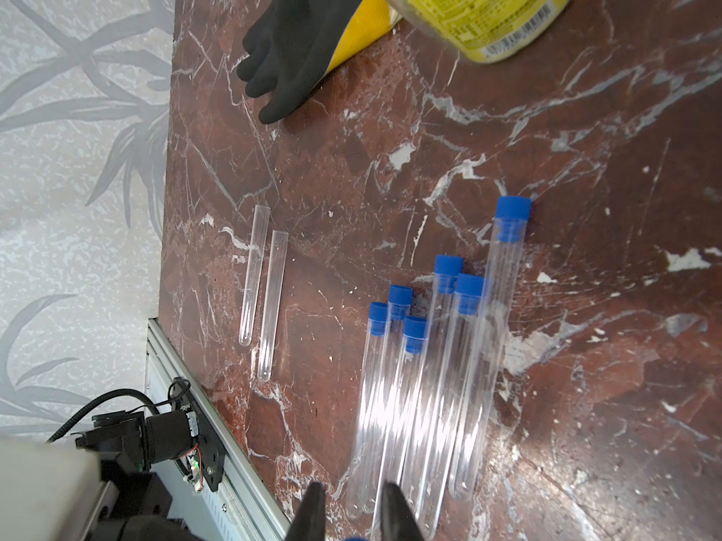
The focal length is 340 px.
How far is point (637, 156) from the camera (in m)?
0.141
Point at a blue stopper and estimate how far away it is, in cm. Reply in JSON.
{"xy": [447, 264], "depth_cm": 19.2}
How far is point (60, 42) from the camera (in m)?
0.521
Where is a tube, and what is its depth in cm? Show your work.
Pixel: (510, 220)
Edge pixels: (461, 497), (515, 197)
Apparent size = √((515 - 461)² + (497 - 197)²) = 305 px
Physical size ≈ 16.1 cm
Distance from the camera = focal length × physical size / apparent size = 340 × 16.1 / 305 = 17.9 cm
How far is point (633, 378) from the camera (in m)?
0.144
